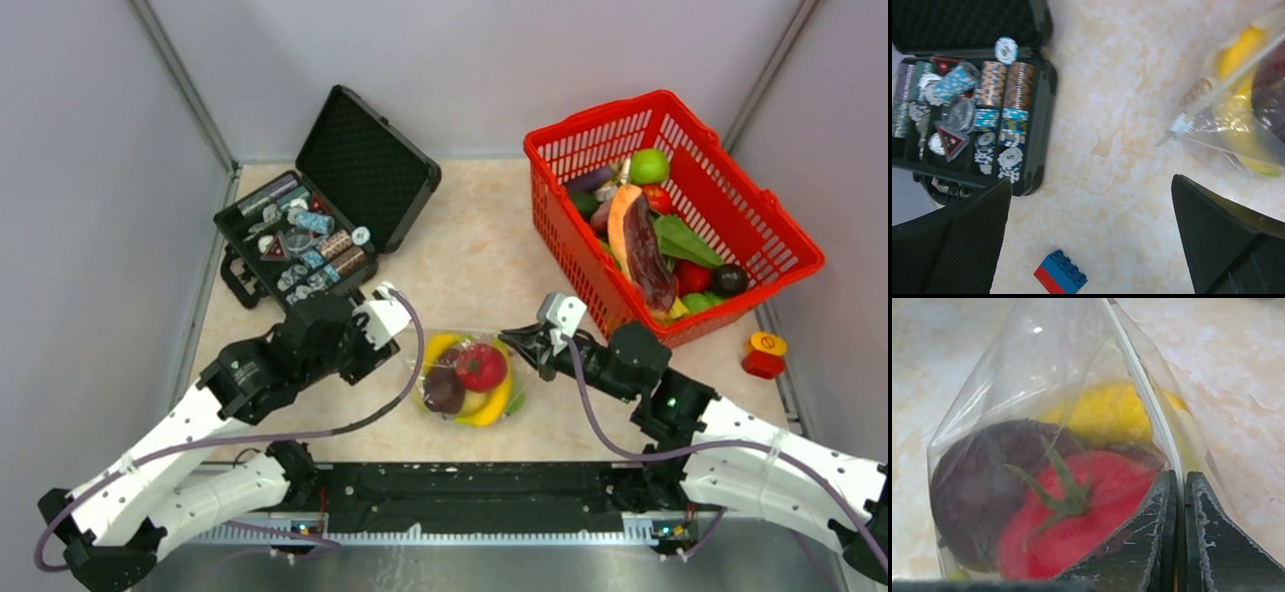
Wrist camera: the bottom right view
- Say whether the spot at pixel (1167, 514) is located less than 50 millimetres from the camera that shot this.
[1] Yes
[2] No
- 2
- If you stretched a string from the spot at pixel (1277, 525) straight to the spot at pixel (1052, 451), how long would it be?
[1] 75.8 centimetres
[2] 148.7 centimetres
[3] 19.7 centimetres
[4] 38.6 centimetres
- 3
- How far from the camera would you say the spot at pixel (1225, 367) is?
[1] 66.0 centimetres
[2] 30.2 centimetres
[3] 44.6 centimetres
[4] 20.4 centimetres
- 3
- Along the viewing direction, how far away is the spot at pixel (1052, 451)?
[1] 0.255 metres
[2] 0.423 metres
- 1
